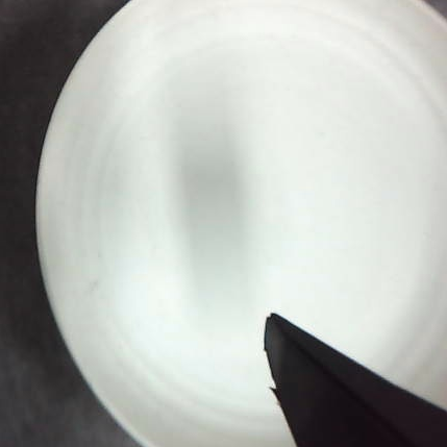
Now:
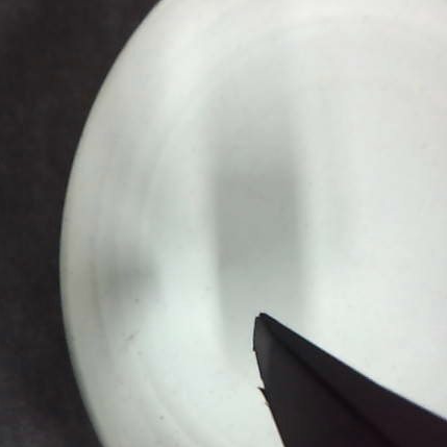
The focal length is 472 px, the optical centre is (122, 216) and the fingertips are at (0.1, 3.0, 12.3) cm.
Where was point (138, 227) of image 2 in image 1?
[98, 197]
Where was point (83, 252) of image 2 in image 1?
[54, 214]
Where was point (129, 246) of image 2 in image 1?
[92, 211]
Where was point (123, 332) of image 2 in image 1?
[88, 279]
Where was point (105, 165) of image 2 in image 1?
[70, 146]
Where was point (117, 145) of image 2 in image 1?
[79, 131]
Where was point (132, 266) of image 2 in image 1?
[95, 227]
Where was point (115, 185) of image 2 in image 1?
[78, 163]
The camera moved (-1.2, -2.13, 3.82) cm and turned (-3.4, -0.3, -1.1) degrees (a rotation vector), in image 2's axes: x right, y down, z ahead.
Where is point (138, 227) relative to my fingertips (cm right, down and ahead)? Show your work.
In image 1: (98, 197)
Lens distortion: small
Without the rotation = (98, 197) rotated by (3.4, 0.3, 1.1) degrees = (101, 168)
Parallax in y = 168 - 227 = -59 px
Pixels from centre = 168 - 216 = -48 px
Depth = (focal length * move down - pixels from centre * move ahead) / parallax = (472 * (-2.13) - (-48) * 3.82) / (-59) = (-1005.36 - (-183.36)) / (-59) = -822 / (-59) = 13.9 cm
Right of the camera = (x - centre x) * depth / focal length = (138 - 122) * 13.9 / 472 = 0.5 cm
Down from the camera = (y - centre y) * depth / focal length = (227 - 216) * 13.9 / 472 = 0.3 cm
From the fingertips = (right, down, depth) - fingertips = (0.5, 0.3, 13.9) - (0.1, 3.0, 12.3) = (0.4, -2.7, 1.6) cm
Between the fingers? no
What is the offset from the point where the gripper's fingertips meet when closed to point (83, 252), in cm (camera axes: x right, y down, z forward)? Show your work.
In image 1: (54, 214)
Lens distortion: small
Without the rotation = (54, 214) rotated by (3.4, 0.3, 1.1) degrees = (57, 185)
Parallax in y = 185 - 252 = -67 px
Pixels from centre = 185 - 216 = -31 px
Depth = (focal length * move down - pixels from centre * move ahead) / parallax = (472 * (-2.13) - (-31) * 3.82) / (-67) = (-1005.36 - (-118.42)) / (-67) = -886.94 / (-67) = 13.2 cm
Right of the camera = (x - centre x) * depth / focal length = (83 - 122) * 13.2 / 472 = -1.1 cm
Down from the camera = (y - centre y) * depth / focal length = (252 - 216) * 13.2 / 472 = 1.0 cm
From the fingertips = (right, down, depth) - fingertips = (-1.1, 1.0, 13.2) - (0.1, 3.0, 12.3) = (-1.2, -2.0, 0.9) cm
Between the fingers? no
